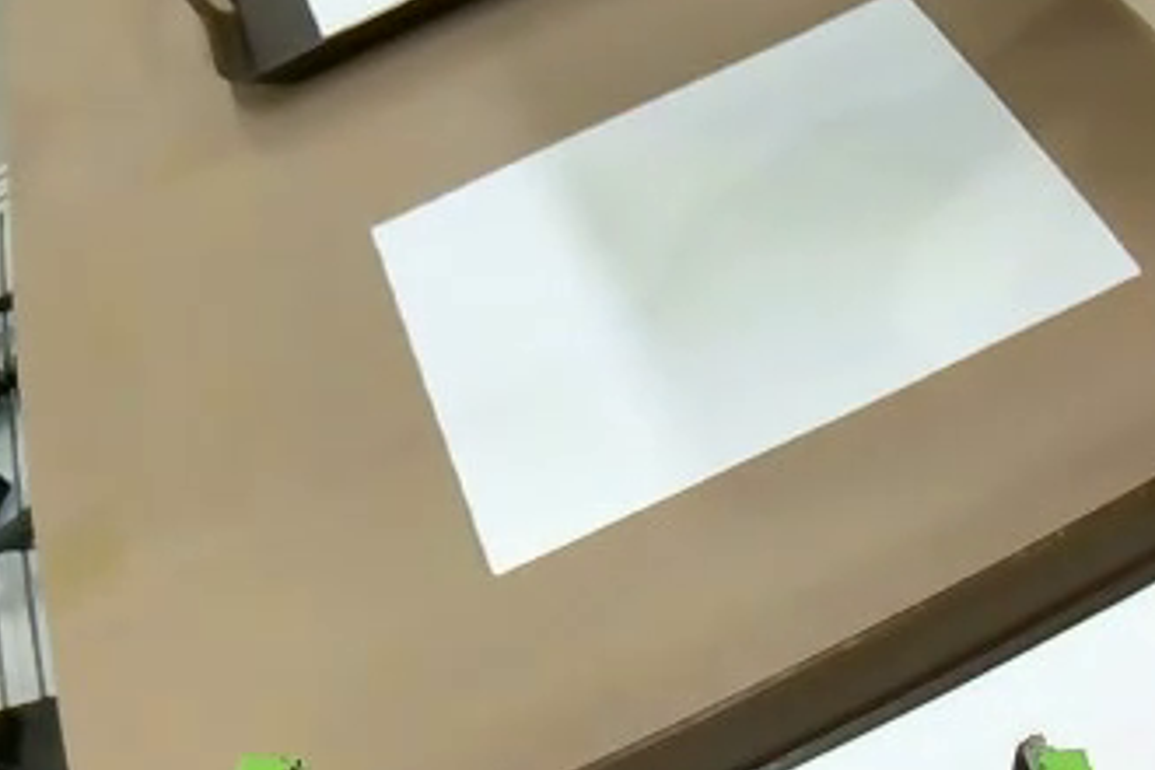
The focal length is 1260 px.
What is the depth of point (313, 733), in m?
0.469
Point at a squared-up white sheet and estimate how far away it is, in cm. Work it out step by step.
Pixel: (782, 239)
Edge pixels: (431, 404), (1022, 129)
Span in pixels = √((1022 - 431)² + (404 - 129)²) = 652 px
Actual span ≈ 29.4 cm
Distance from the camera = focal length × actual span / span in pixels = 1260 × 29.4 / 652 = 56.8 cm
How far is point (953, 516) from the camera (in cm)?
45.9
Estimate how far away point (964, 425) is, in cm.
47.8
